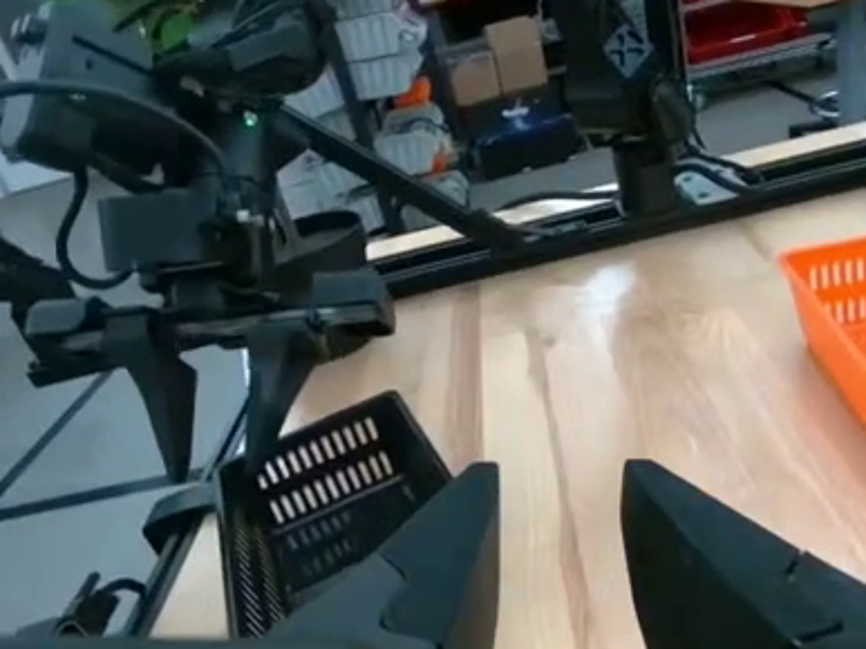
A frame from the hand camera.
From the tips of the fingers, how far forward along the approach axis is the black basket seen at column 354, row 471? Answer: 28.2 cm.
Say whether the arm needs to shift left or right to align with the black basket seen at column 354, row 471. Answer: Left.
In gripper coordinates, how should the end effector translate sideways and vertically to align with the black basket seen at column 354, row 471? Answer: Left: 8.9 cm / down: 15.2 cm.
